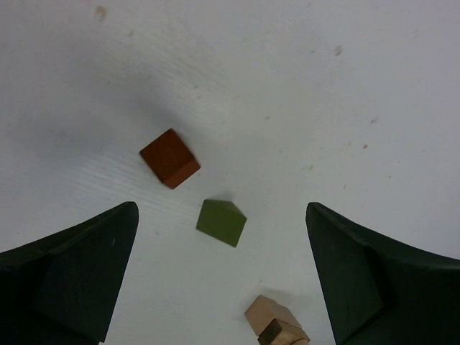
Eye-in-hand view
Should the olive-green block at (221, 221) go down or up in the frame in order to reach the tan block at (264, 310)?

Down

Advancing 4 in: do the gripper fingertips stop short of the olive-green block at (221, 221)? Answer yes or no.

No

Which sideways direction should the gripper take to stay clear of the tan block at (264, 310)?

Left

